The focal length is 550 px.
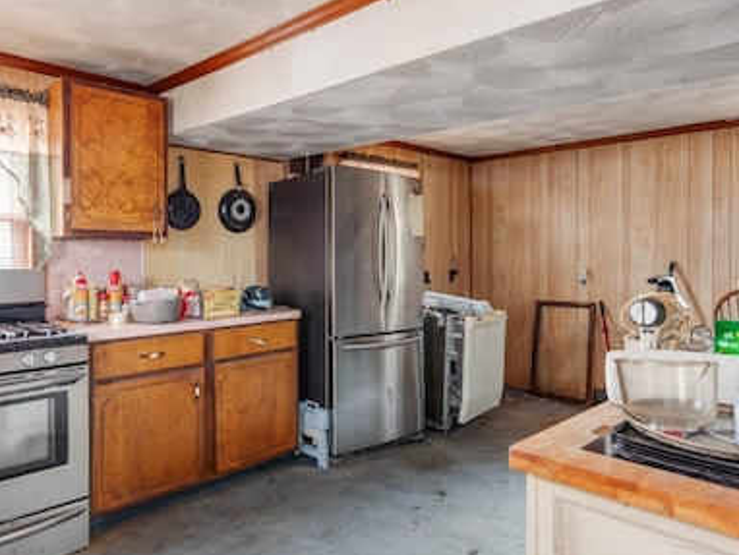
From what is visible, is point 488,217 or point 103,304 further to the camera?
point 488,217

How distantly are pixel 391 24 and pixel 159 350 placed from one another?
192 centimetres

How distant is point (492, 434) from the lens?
414 cm

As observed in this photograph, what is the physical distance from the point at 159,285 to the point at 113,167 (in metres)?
0.85

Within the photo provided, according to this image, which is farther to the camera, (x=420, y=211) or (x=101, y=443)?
(x=420, y=211)

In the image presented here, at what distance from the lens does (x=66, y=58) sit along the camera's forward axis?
2.76 m

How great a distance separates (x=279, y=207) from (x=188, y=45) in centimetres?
137

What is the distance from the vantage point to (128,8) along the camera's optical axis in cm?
221

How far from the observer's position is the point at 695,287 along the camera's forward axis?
4.44 meters

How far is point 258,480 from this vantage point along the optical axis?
10.6 ft

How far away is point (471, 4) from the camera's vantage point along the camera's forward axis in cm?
183

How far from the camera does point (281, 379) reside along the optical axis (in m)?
3.40

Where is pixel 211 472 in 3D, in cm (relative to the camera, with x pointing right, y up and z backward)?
(-89, -108, -303)

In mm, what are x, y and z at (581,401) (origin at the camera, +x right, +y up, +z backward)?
(1844, -1079, -4976)

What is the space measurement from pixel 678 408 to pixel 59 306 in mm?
2963

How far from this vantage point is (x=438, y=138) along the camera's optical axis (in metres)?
4.69

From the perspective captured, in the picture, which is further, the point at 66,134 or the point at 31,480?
the point at 66,134

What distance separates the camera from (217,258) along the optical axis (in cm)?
372

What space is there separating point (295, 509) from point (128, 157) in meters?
2.09

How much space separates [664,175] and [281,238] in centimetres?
313

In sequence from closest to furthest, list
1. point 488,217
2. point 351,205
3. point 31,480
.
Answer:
point 31,480
point 351,205
point 488,217

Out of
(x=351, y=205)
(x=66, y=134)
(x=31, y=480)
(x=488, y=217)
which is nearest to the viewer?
(x=31, y=480)

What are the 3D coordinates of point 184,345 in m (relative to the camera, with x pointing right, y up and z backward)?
(-1.00, -0.36, -2.89)
